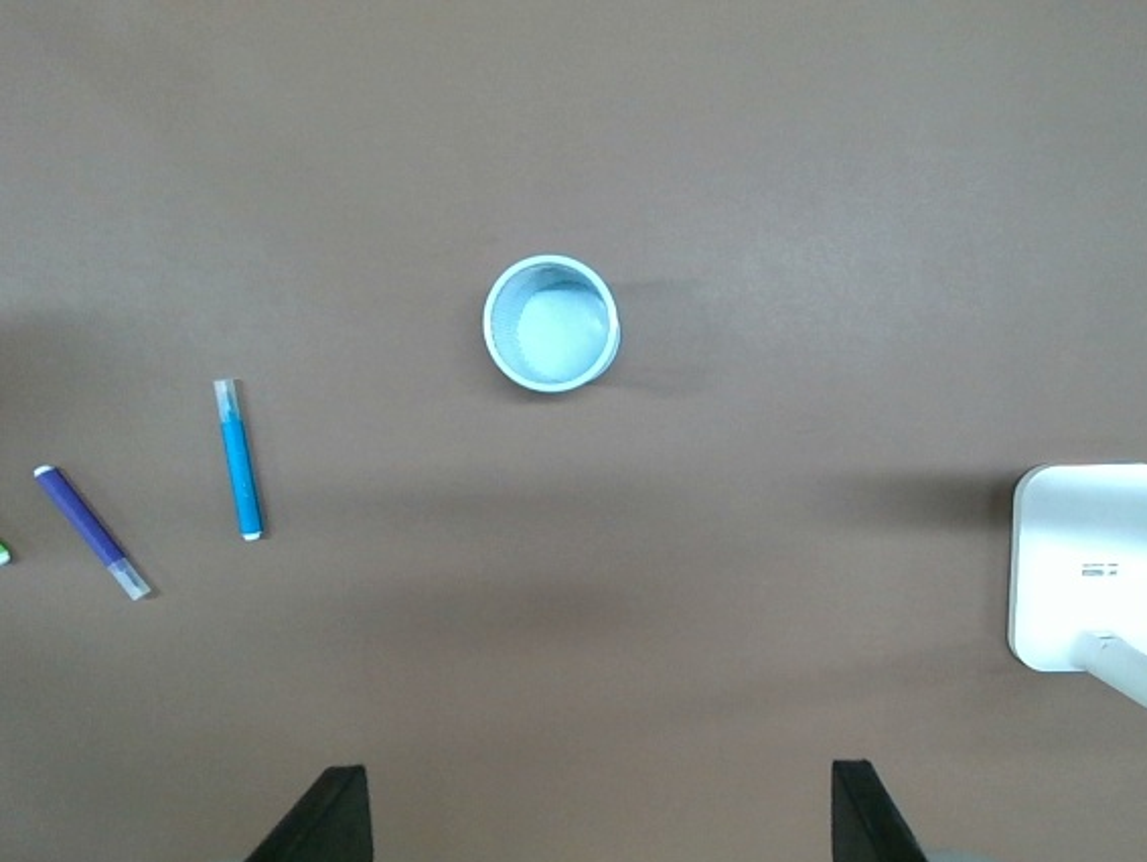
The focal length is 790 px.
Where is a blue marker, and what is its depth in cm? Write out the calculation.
Position in the image: (51, 477)
Edge pixels: (41, 467), (144, 595)
Span in pixels = sqrt((144 - 41)^2 + (595 - 467)^2) = 164 px
Real span: about 13.2 cm
Distance from the camera = focal length * real span / span in pixels = 790 * 13.2 / 164 = 63.6 cm
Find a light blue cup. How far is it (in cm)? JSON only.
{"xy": [552, 325], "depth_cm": 60.6}
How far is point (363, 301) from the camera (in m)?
0.62
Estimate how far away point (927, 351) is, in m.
0.61
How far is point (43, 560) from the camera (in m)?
0.66
